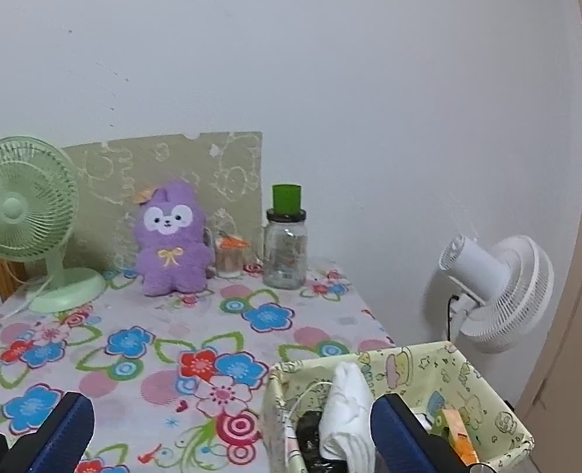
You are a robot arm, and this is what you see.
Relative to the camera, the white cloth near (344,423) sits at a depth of 205 mm.
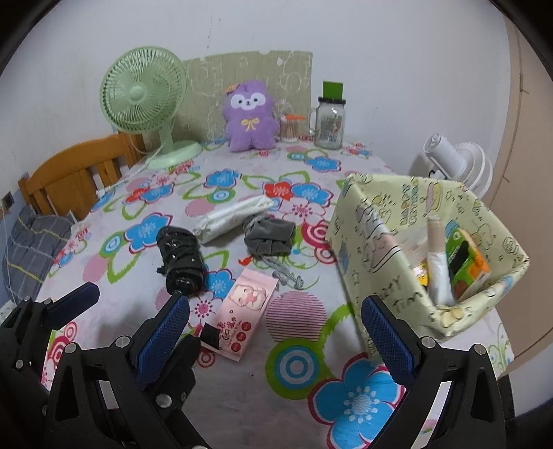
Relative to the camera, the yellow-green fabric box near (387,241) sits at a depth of 124 mm.
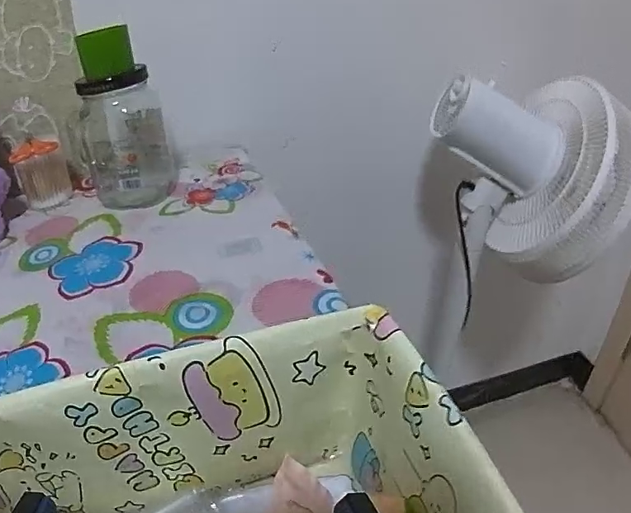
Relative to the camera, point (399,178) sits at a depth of 765 mm.
